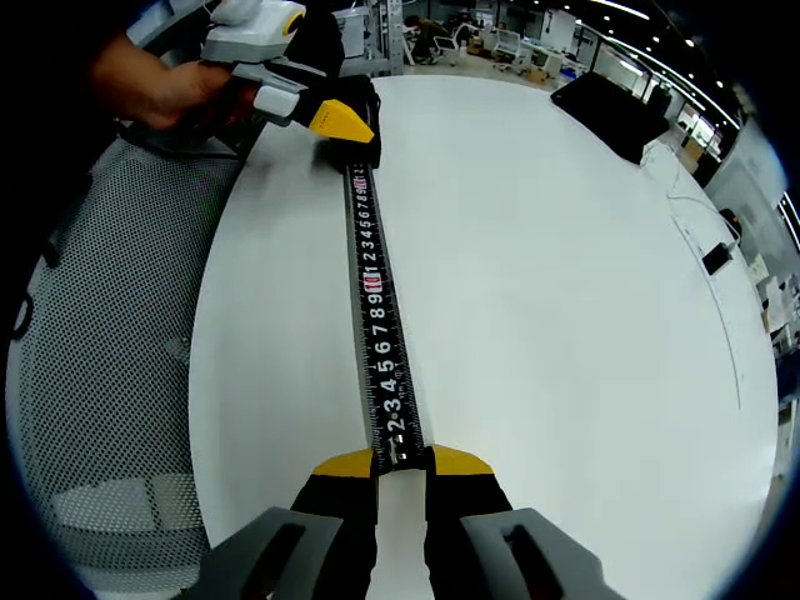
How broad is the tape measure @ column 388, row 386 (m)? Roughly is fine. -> 0.02
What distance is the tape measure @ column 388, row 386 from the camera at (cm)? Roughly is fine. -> 12
